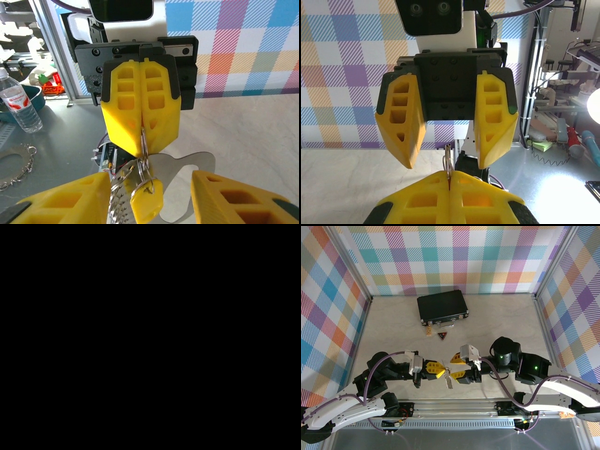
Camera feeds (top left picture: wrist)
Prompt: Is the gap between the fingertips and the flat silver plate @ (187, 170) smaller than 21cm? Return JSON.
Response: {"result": false}

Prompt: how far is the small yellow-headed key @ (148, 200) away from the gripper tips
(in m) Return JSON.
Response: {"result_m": 0.029}

